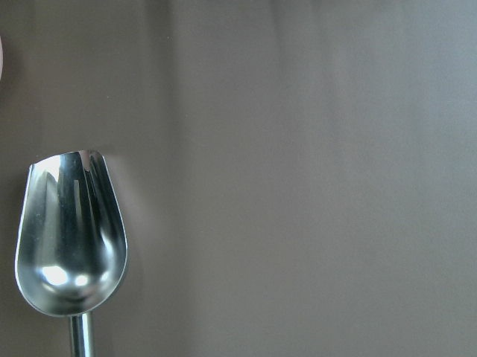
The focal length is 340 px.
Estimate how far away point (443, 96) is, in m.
0.342
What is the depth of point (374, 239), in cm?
33.6
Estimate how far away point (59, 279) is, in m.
0.302
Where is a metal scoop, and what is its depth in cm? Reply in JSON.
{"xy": [71, 247], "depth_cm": 30.9}
